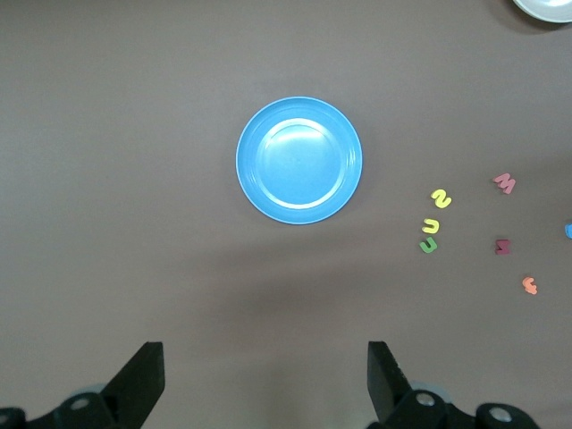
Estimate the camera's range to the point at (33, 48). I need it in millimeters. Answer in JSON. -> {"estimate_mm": 535}
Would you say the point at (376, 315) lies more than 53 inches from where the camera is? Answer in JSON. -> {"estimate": false}
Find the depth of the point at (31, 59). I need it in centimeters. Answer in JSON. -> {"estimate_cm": 53.7}
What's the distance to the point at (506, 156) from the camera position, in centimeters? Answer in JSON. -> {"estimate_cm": 56.7}
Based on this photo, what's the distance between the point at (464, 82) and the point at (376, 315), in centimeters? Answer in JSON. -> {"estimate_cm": 41.3}
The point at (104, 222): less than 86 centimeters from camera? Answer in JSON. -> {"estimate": true}
